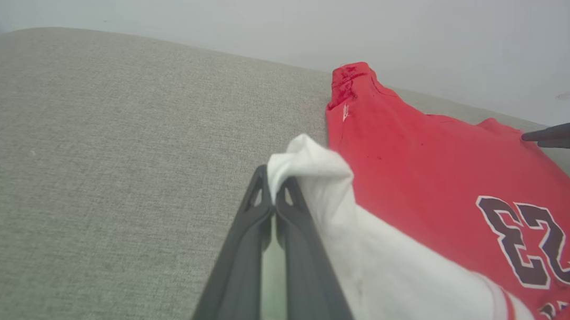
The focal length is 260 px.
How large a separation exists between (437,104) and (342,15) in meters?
0.265

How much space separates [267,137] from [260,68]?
6.33 inches

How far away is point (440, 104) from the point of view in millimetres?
404

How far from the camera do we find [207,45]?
55.4 cm

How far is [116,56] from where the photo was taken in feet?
0.970

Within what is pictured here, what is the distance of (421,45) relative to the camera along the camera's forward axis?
0.555 metres

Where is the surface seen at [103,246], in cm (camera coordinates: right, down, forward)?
(-10.4, 5.0, 14.5)

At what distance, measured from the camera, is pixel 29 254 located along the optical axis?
0.436 ft

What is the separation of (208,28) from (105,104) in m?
0.380

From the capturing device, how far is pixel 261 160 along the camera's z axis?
0.702 feet

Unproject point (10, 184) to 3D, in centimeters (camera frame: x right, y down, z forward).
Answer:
(-17.7, 1.6, 15.6)

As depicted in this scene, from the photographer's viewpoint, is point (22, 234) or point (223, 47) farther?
point (223, 47)

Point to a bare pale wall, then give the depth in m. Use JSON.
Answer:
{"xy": [262, 10], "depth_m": 0.505}

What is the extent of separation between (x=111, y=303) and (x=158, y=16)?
55.8 cm

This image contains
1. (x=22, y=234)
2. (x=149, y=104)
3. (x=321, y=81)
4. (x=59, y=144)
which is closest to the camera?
(x=22, y=234)

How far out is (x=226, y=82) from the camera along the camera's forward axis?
297mm

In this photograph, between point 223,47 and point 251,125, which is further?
point 223,47

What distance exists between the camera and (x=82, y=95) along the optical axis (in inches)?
9.00
